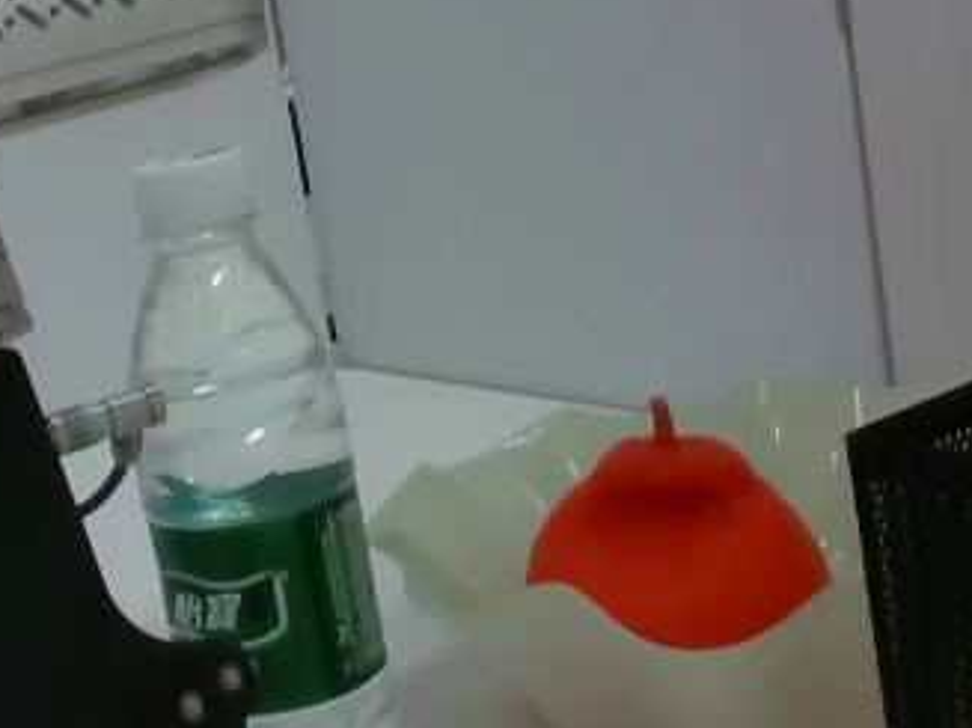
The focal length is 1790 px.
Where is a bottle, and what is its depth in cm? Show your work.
Pixel: (245, 485)
Edges: (140, 497), (351, 460)
Size in pixels = sqrt((351 - 140)^2 + (497 - 460)^2) = 214 px
True size ≈ 5.9 cm
Distance = focal length * true size / size in pixels = 1790 * 5.9 / 214 = 49.4 cm
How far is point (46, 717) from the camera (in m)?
0.32
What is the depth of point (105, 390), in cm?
100.1
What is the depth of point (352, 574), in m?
0.49
